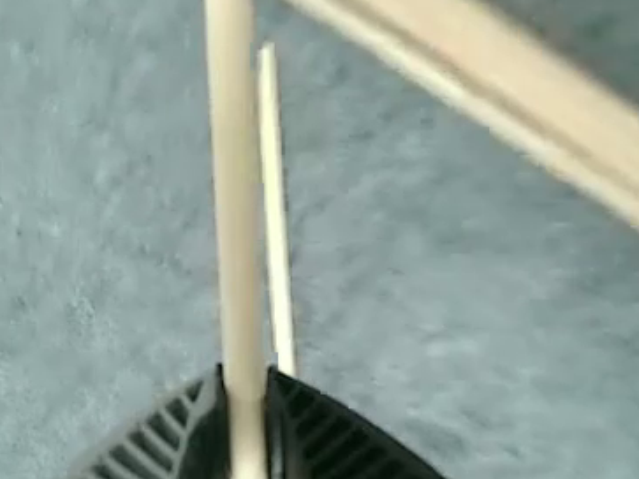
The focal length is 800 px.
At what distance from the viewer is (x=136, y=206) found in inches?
10.07

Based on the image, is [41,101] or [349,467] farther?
[41,101]

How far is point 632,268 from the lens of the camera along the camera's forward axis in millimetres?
228

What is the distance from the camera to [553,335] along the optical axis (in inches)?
9.38

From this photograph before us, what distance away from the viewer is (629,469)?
24.2 centimetres

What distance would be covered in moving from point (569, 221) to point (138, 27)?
13.9 cm

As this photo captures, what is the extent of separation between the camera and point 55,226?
264 millimetres

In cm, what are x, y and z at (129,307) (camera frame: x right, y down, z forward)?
(-6.3, 2.3, 26.4)

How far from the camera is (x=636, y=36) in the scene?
21.4 centimetres

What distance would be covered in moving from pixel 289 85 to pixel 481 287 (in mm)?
83

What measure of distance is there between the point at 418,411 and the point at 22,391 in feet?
0.46

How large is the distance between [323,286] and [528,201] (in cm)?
6.7

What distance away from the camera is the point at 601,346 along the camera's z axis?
0.775ft

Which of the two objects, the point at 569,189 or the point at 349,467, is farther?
the point at 569,189

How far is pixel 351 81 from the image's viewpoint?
231mm

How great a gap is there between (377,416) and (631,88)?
12.3 centimetres

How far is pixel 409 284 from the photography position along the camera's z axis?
24.3 centimetres

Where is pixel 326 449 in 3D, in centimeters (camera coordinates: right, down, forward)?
(0.1, 2.8, 10.6)

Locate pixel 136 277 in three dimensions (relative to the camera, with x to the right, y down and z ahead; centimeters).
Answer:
(-6.0, 1.2, 26.1)

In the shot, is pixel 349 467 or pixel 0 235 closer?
pixel 349 467
